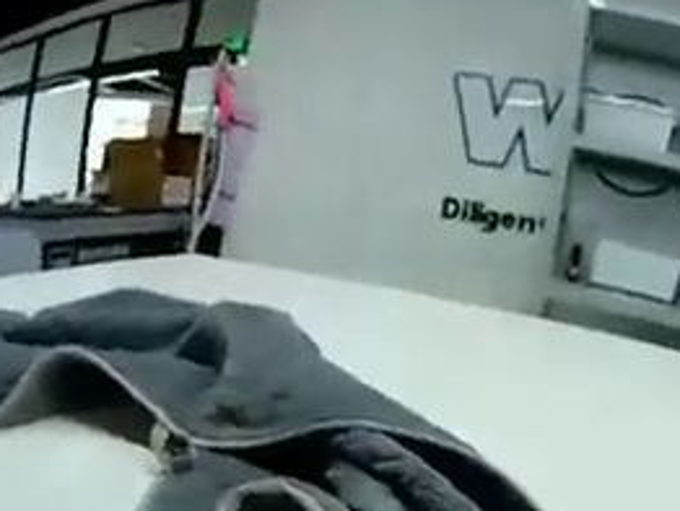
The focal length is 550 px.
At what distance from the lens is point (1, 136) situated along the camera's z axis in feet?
15.55

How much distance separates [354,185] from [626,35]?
149.3cm

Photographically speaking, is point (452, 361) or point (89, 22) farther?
point (89, 22)

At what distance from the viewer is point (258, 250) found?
2914mm

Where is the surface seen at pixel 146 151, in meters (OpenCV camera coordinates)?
(-1.211, -0.690, 3.286)

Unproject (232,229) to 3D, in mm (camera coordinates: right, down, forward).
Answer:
(-583, -152, 2957)

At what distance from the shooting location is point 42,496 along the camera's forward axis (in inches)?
8.97

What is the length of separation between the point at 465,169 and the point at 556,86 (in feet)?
2.02

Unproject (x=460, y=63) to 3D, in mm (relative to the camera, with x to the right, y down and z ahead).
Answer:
(570, -977, 2582)

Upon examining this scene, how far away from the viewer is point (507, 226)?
253.5 centimetres

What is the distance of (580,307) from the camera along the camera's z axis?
2305 mm

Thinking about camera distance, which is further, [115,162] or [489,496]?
[115,162]

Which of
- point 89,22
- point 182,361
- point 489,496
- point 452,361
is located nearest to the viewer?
point 489,496

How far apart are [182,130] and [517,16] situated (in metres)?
2.48

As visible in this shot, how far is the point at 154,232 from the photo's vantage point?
2.70 meters

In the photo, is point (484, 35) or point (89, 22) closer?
point (484, 35)

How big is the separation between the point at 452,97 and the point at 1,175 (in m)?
4.45

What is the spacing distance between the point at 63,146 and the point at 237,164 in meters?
2.52

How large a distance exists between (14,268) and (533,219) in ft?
7.72

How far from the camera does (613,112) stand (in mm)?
2044

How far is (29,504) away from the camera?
0.719ft

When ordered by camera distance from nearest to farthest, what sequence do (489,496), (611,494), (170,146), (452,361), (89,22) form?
1. (489,496)
2. (611,494)
3. (452,361)
4. (170,146)
5. (89,22)

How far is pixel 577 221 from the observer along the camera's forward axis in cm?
237.2
